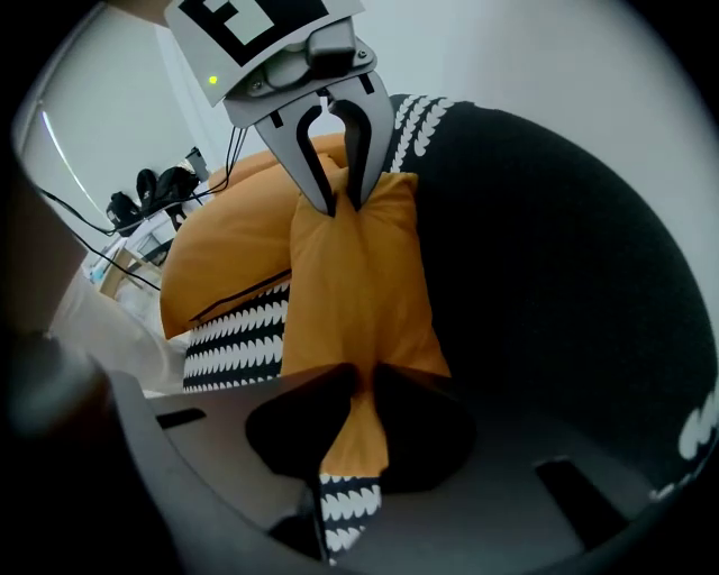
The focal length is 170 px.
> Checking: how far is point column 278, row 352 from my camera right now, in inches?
10.1 inches
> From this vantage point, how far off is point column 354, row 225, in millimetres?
140 millimetres
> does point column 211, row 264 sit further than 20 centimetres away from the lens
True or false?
True
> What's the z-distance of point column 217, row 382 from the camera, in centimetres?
22.9 centimetres
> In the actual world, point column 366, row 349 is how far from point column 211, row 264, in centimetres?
31.7 centimetres
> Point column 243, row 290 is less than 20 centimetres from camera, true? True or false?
False
